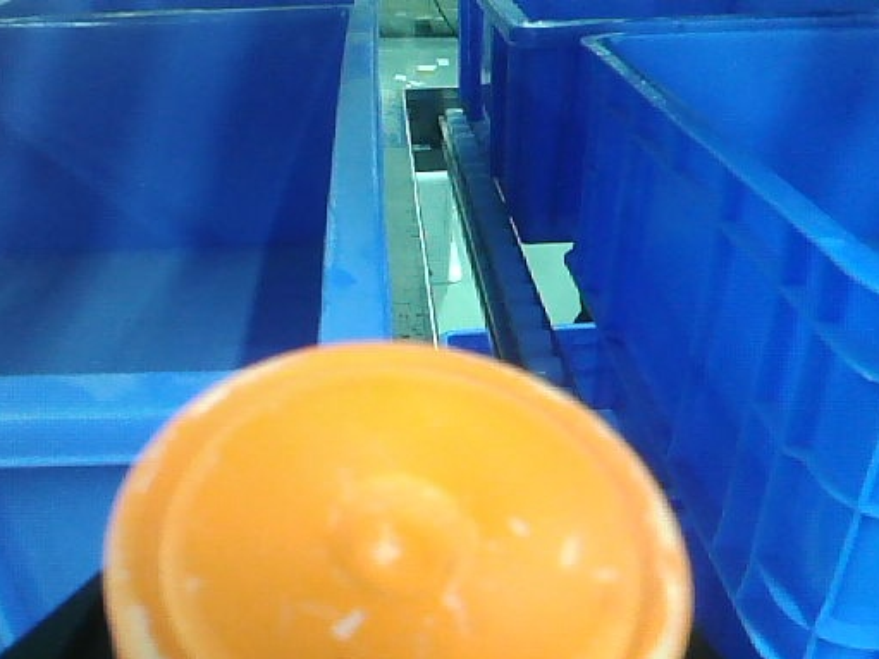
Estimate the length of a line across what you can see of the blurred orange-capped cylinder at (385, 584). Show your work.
True size ≈ 5.2 cm
Edges: (104, 584), (690, 584)
Apparent size = 690 − 104 = 586 px
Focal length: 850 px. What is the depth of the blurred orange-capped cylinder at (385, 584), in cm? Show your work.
Depth = focal length × true size ÷ apparent size = 850 × 5.2 ÷ 586 = 7.5 cm
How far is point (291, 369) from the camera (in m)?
0.09
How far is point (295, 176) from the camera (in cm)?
61.3
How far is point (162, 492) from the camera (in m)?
0.08
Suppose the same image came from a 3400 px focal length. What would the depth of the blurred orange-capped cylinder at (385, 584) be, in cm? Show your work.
Depth = focal length × true size ÷ apparent size = 3400 × 5.2 ÷ 586 = 30.2 cm
